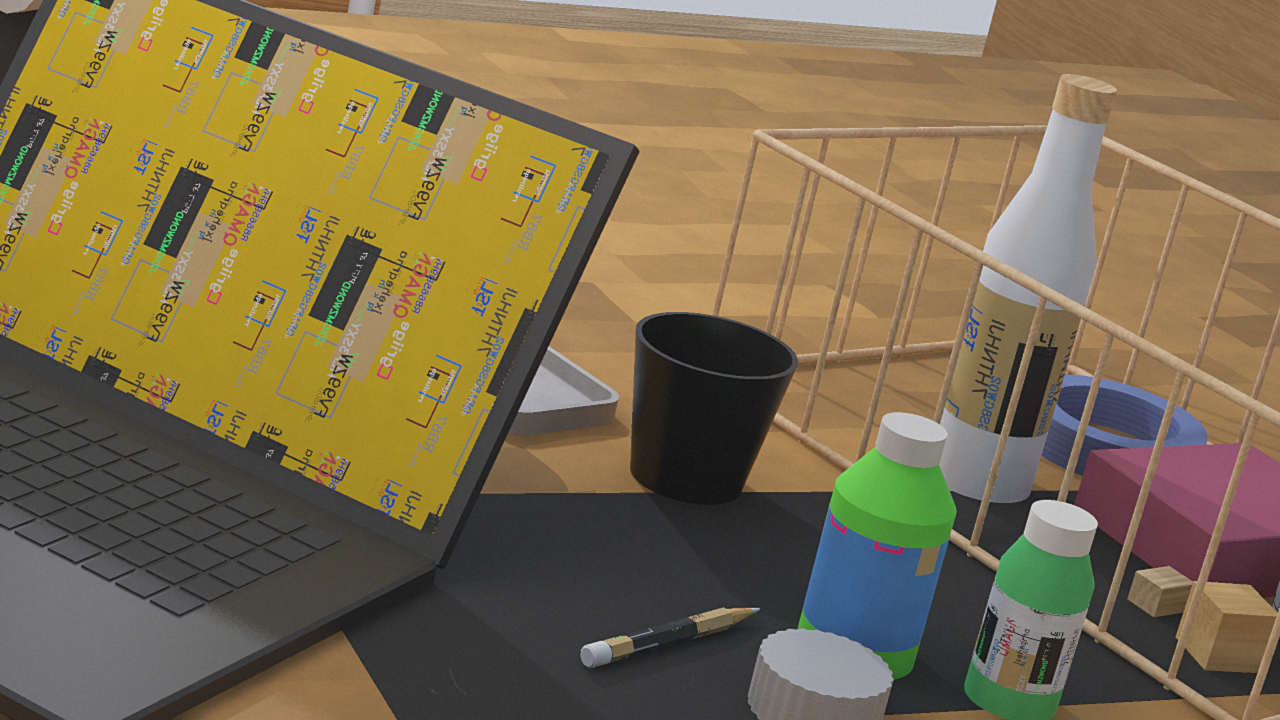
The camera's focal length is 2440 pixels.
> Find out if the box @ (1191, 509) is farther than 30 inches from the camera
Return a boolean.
true
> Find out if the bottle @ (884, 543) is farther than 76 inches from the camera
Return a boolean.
false
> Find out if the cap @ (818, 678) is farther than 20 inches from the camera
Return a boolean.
true
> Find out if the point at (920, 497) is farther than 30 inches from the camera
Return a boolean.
true
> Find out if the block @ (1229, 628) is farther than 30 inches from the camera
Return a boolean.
true
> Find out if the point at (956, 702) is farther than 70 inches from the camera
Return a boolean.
false
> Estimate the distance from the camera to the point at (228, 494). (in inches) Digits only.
44.1
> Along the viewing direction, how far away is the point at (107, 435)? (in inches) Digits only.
45.3
